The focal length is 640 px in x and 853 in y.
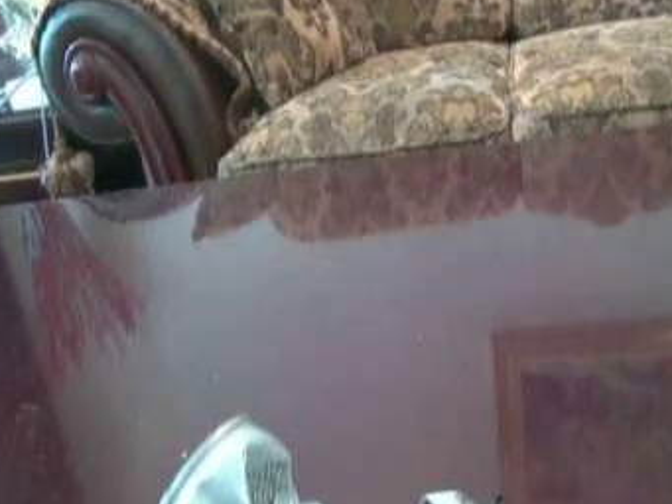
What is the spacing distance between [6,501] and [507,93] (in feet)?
3.29

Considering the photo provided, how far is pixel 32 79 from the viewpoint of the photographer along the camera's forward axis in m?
1.53

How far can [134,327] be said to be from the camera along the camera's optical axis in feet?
1.69

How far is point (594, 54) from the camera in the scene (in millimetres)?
1170

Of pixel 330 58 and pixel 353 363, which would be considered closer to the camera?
pixel 353 363

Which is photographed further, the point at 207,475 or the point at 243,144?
the point at 243,144

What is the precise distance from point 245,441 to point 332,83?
46.22 inches

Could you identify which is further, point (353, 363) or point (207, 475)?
point (353, 363)

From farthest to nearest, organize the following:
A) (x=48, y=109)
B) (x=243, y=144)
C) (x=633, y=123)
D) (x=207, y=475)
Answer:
(x=48, y=109)
(x=243, y=144)
(x=633, y=123)
(x=207, y=475)

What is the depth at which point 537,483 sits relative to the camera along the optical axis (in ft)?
0.95

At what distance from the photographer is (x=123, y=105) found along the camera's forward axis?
125.0cm

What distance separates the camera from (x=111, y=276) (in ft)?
1.98

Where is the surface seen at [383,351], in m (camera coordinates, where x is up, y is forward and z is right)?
(-0.048, 0.413, 0.032)

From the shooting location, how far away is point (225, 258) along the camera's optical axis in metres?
0.59

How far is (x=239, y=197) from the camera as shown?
0.71 m

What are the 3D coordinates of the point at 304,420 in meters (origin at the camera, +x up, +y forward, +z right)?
(-0.073, 0.368, -0.017)

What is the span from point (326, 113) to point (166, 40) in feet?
0.99

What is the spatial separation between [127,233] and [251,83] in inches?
25.16

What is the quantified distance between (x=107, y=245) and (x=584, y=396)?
50.2cm

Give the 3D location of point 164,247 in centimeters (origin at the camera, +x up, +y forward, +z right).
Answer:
(0.2, 64.1, -16.1)

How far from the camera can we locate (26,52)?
178.9 centimetres

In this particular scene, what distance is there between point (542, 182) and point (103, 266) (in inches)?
16.46

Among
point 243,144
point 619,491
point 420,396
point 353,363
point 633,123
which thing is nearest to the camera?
point 619,491
